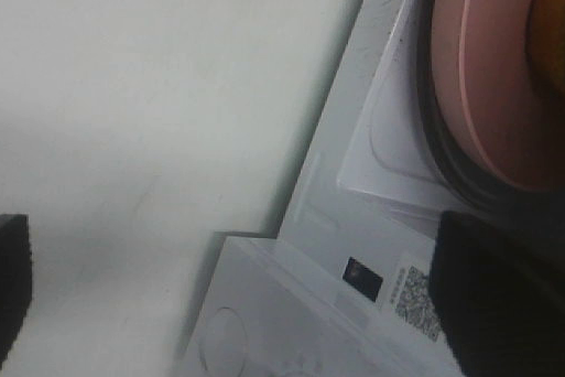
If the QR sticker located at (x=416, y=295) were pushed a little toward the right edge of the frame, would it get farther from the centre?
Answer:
yes
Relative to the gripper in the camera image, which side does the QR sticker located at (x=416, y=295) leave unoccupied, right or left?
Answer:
left
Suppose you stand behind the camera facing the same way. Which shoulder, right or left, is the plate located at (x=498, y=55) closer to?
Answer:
right
